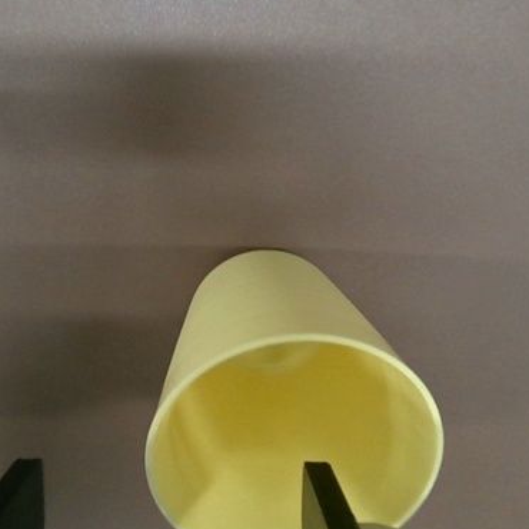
Measured from the fingertips in the gripper frame, the yellow cup seen at (282,378) lies 4.0 centimeters to the right, 1.4 centimeters up and 5.9 centimeters forward.
